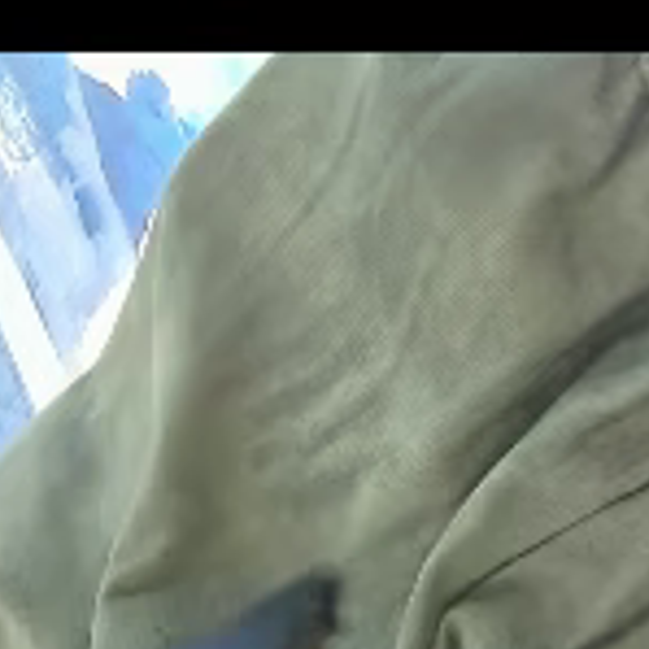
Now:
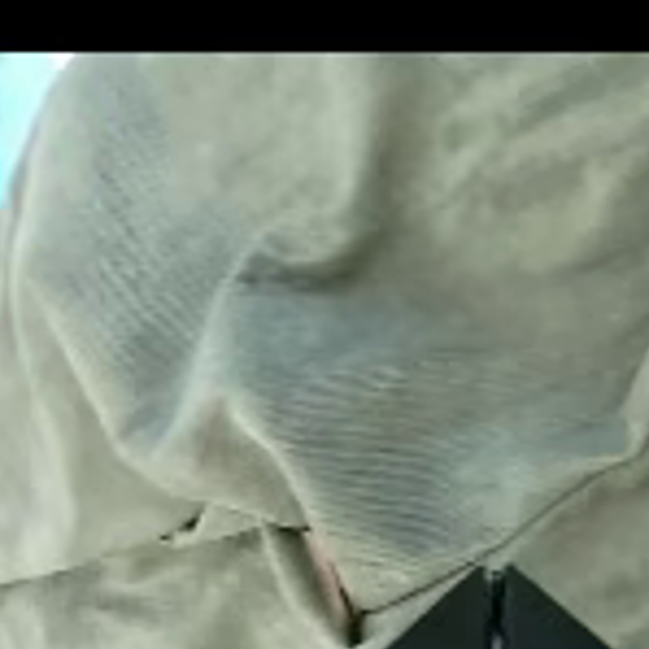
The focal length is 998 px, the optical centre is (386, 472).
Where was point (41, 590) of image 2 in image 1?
out of view
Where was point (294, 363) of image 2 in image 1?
out of view
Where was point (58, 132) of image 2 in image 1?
out of view
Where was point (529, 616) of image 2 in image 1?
on the gripper
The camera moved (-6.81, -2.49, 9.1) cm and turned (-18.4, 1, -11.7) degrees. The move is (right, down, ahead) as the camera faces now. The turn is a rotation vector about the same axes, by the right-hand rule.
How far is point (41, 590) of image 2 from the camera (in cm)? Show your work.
In image 1: out of view, so can't triangulate
Depth by eye ≈ 51.4 cm
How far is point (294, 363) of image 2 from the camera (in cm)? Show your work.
In image 1: out of view, so can't triangulate
Depth by eye ≈ 28.8 cm
